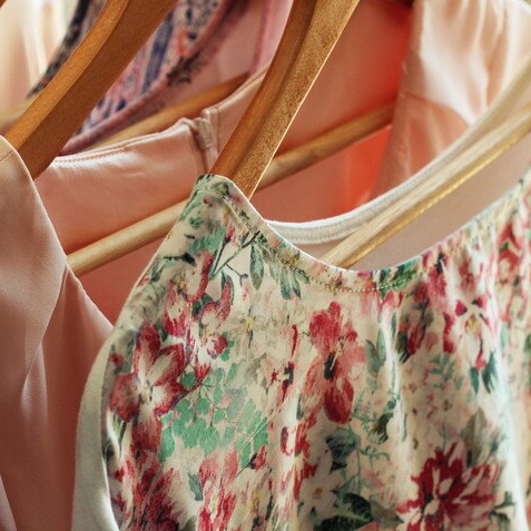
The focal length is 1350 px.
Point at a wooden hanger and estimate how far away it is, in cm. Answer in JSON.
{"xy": [271, 176], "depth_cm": 78.1}
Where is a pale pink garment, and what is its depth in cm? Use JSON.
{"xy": [17, 322], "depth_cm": 57.2}
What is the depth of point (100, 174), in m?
0.712
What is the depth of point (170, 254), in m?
0.561
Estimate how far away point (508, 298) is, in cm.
73.6
